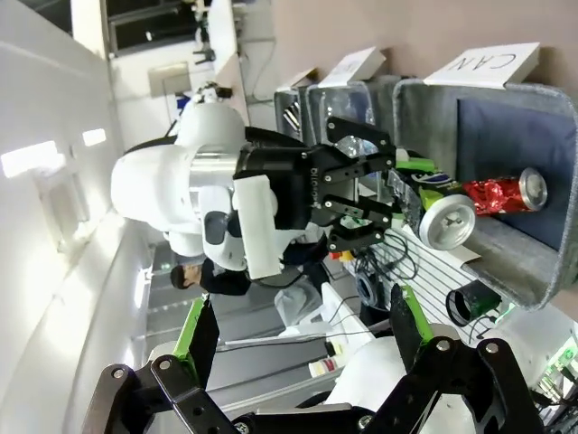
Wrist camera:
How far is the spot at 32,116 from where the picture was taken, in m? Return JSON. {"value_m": 2.12}
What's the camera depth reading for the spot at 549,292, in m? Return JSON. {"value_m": 0.25}
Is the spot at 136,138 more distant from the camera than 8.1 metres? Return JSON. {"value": false}
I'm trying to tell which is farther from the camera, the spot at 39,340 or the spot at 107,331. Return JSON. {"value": "spot at 107,331"}
